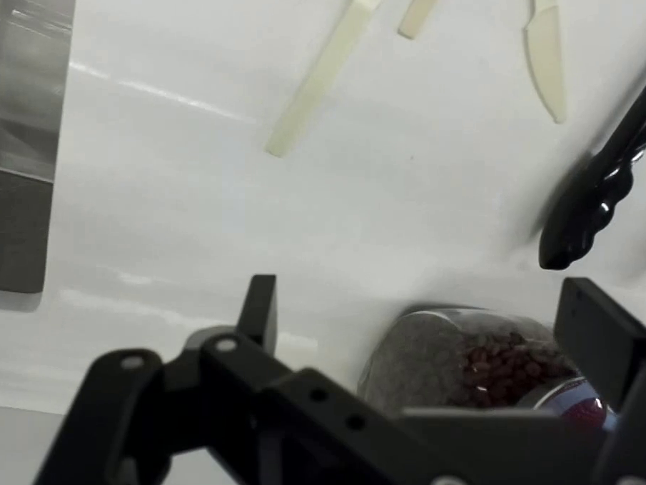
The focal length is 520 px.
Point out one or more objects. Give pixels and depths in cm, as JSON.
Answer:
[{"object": "knife", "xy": [547, 64], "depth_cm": 27.8}]

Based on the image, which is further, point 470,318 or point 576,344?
point 470,318

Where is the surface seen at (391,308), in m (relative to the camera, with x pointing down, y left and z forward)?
(0.046, -0.047, 0.363)

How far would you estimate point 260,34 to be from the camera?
9.98 inches

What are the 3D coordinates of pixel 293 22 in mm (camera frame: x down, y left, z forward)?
(-106, 14, 252)

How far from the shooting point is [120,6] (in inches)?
9.46

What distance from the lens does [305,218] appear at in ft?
1.03

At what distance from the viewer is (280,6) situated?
0.25 m

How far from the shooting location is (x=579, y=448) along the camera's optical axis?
88mm

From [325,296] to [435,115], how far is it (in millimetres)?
137

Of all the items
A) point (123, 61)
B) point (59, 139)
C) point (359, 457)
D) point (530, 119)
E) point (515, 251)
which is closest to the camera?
point (359, 457)

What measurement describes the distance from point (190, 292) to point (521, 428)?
272 mm

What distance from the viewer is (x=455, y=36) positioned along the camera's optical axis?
0.26 m

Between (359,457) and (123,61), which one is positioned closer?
(359,457)

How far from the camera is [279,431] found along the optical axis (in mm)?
92

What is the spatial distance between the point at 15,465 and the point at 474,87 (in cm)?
37.1

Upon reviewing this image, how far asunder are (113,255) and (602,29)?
0.979 feet

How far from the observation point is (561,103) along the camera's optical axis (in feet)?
0.96
